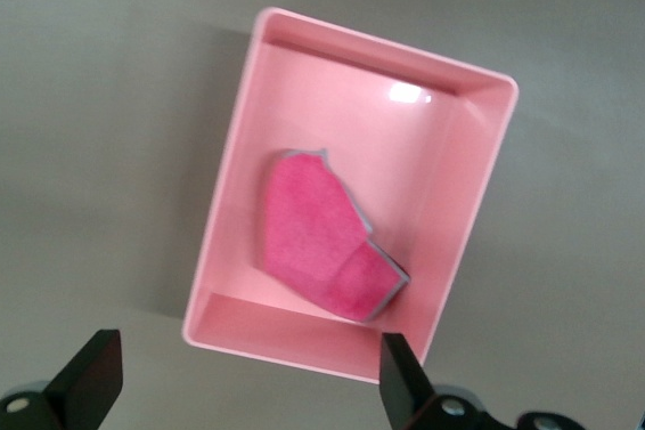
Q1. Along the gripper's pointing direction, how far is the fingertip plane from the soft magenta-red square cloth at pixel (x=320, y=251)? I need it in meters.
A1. Something like 0.339 m.

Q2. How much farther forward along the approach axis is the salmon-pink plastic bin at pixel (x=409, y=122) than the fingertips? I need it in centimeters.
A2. 34.6 cm forward.

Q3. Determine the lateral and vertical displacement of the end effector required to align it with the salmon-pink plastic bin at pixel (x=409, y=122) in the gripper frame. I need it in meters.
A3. The sideways and vertical offset from the gripper's axis to the salmon-pink plastic bin at pixel (x=409, y=122) is 0.156 m right and 0.087 m up.

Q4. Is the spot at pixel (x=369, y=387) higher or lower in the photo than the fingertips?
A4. The spot at pixel (x=369, y=387) is lower in the photo.

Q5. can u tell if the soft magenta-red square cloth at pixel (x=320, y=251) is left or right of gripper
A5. It's right for the soft magenta-red square cloth at pixel (x=320, y=251).

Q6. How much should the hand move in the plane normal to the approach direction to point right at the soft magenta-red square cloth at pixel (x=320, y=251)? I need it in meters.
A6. In the gripper frame, pointing the fingers straight at the soft magenta-red square cloth at pixel (x=320, y=251) calls for a shift of 0.056 m right and 0.060 m down.

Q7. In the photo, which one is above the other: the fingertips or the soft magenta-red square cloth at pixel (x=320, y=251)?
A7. In the photo, the soft magenta-red square cloth at pixel (x=320, y=251) is above the fingertips.

